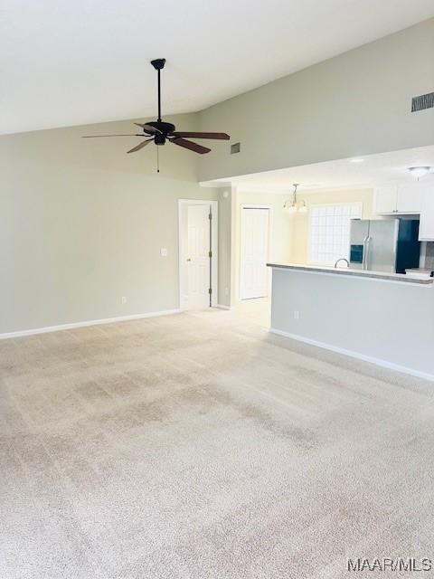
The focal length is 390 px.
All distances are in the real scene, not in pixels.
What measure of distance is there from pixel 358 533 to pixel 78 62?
3.87m

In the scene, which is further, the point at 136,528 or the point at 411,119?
the point at 411,119

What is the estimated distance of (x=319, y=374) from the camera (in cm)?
434

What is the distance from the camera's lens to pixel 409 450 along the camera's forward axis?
2.88 metres

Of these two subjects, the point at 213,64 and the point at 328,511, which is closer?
the point at 328,511

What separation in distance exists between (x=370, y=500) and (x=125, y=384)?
8.42 feet

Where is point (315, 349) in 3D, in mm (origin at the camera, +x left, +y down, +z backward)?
(-1312, 804, -5254)

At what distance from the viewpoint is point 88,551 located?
1967mm

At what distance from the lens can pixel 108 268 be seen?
654 centimetres

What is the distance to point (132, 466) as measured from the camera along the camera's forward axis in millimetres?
2684

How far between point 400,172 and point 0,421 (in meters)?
5.87

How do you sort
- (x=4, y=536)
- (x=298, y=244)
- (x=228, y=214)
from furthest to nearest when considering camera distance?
1. (x=298, y=244)
2. (x=228, y=214)
3. (x=4, y=536)

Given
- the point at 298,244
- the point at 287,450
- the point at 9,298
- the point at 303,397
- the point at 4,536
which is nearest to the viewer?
the point at 4,536

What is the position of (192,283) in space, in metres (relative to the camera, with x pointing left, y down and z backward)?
(0.51, -0.12, -8.12)

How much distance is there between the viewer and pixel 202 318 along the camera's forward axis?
6.98 meters

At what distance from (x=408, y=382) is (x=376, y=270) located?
2.90m

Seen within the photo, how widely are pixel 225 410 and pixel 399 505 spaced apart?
157 centimetres

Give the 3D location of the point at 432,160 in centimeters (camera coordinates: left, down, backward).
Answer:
(-256, -153, -466)

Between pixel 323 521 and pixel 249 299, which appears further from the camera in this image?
pixel 249 299

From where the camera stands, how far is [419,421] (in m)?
3.32

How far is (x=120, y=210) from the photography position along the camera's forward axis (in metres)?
6.54

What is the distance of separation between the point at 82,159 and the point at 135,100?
1545mm

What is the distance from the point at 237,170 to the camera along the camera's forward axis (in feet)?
20.7
